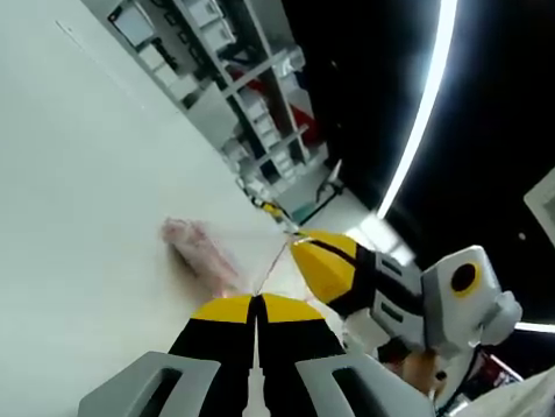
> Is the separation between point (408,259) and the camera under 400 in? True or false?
true
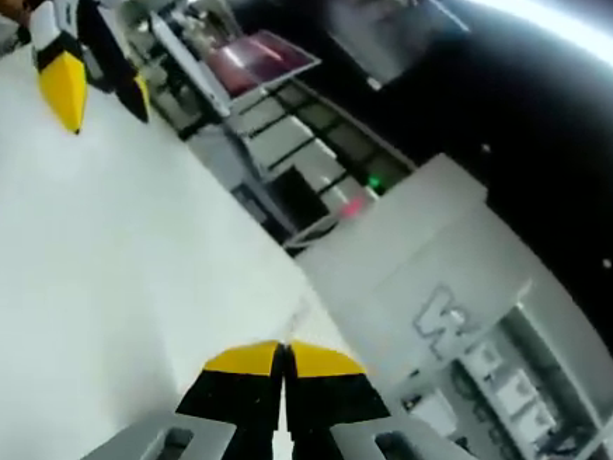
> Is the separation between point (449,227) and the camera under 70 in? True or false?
false
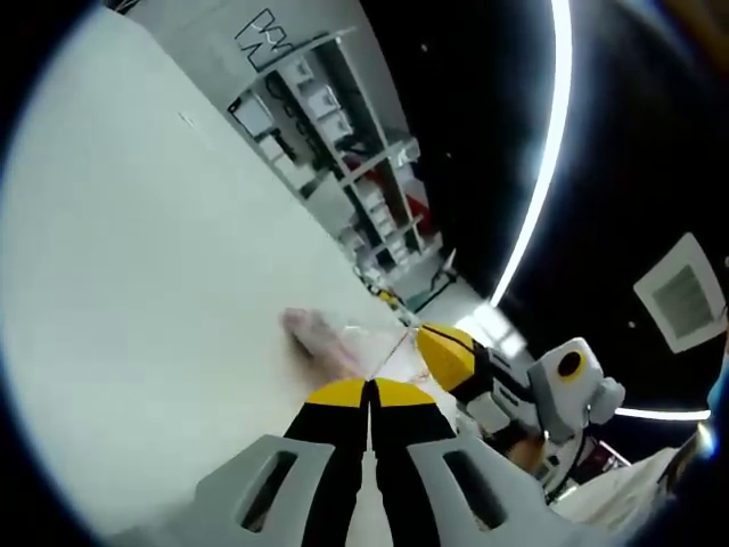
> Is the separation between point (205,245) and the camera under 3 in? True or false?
false
